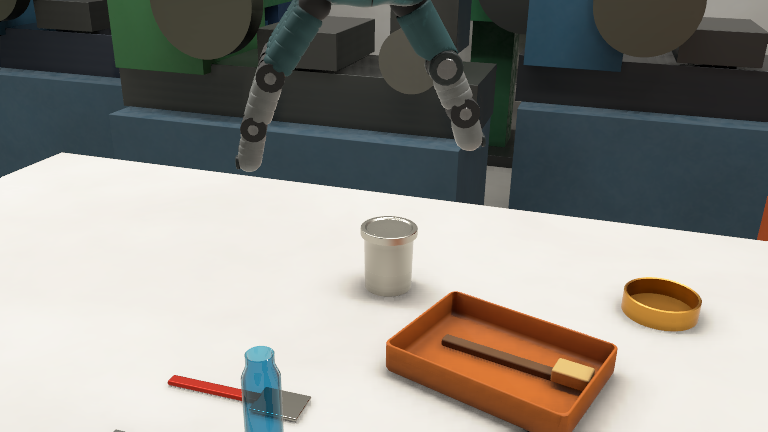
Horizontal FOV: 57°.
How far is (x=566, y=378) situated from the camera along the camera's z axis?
631 millimetres

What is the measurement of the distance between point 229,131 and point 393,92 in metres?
0.566

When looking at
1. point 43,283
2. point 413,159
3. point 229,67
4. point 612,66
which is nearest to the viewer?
point 43,283

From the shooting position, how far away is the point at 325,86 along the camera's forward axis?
91.31 inches

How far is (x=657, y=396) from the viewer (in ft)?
2.088

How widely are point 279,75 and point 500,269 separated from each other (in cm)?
51.1

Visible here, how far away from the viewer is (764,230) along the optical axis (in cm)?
177.1

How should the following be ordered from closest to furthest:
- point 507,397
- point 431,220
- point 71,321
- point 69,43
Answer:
point 507,397, point 71,321, point 431,220, point 69,43

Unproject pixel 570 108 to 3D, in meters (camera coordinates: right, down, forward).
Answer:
(0.704, -0.406, 2.658)

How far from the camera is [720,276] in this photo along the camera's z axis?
85.7 centimetres

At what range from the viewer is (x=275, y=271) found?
850mm

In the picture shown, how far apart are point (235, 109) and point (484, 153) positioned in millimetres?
933

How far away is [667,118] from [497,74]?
51.35 inches

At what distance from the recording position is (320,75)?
7.579 ft

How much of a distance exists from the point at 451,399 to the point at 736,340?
320 mm

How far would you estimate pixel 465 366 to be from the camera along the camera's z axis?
668 millimetres

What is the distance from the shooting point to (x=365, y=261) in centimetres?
79.9

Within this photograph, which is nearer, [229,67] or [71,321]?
[71,321]

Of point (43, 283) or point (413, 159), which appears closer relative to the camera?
point (43, 283)

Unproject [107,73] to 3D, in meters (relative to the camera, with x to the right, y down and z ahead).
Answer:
(-1.190, -0.613, 3.029)

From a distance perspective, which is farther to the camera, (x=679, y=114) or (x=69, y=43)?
(x=69, y=43)

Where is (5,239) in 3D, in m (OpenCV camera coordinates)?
(-0.495, 0.031, 0.921)

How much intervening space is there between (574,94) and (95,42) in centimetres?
199.3
